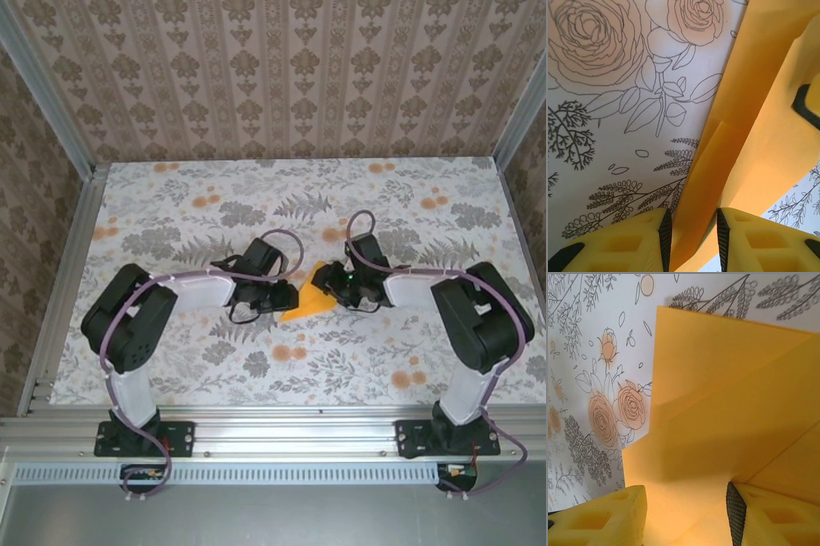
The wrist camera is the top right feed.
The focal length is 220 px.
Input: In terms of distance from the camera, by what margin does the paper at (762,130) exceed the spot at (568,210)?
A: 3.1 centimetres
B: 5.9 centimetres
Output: A
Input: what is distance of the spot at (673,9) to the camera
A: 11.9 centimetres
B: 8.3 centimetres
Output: B
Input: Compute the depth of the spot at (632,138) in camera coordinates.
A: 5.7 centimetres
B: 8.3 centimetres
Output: B
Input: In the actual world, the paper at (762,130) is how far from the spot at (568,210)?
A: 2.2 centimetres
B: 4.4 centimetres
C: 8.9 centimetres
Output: C
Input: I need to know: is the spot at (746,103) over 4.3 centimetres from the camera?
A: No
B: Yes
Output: B
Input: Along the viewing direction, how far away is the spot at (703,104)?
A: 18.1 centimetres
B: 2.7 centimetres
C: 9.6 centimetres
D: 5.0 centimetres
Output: C
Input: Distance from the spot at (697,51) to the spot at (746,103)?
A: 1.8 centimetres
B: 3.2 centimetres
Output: B
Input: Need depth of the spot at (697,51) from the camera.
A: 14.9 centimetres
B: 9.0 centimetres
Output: B
